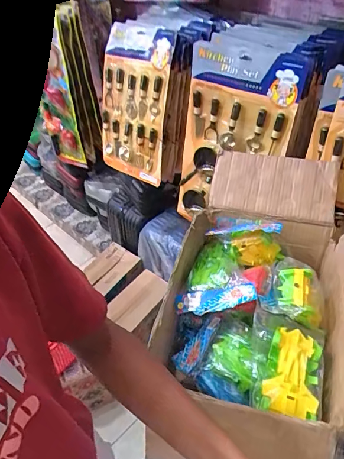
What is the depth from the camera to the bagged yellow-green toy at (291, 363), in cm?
64.1
